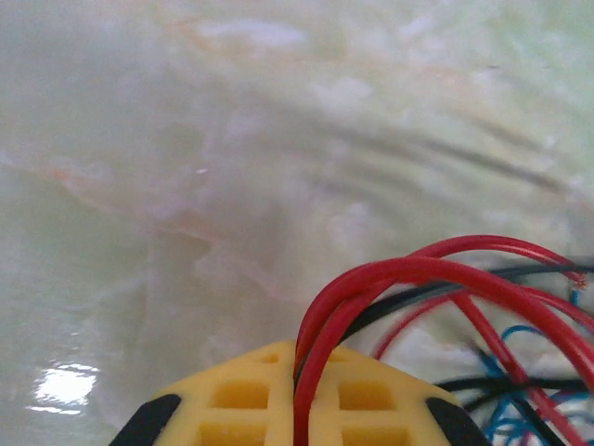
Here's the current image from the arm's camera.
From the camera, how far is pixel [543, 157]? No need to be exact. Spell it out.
Thirteen centimetres.
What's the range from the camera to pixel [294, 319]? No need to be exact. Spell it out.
Eleven centimetres.
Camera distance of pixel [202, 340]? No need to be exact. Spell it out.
Ten centimetres.
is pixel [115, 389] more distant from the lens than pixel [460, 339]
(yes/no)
No.
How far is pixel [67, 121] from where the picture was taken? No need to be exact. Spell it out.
Nine centimetres.
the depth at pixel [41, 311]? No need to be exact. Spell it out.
Nine centimetres.
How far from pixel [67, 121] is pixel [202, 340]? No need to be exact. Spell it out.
Seven centimetres.
